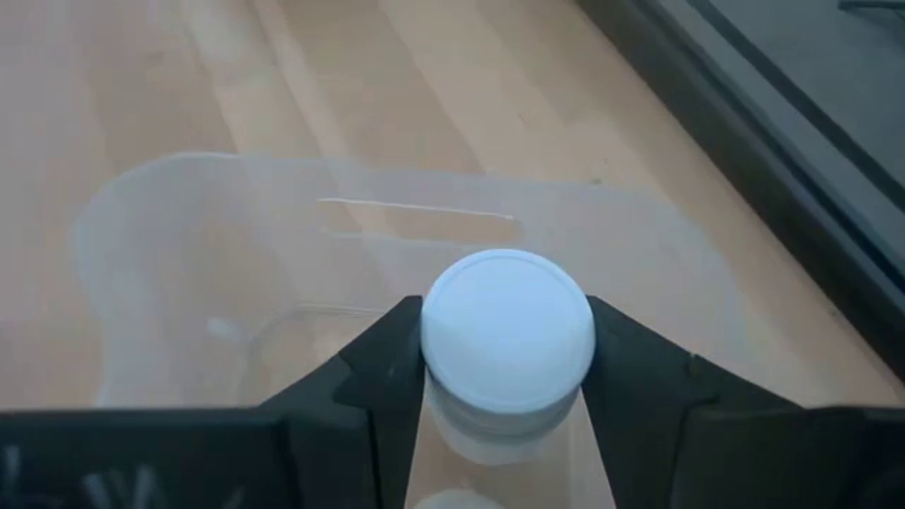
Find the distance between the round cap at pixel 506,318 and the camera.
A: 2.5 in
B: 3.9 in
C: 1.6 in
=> B
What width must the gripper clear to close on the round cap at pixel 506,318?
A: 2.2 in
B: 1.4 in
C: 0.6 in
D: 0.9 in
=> B
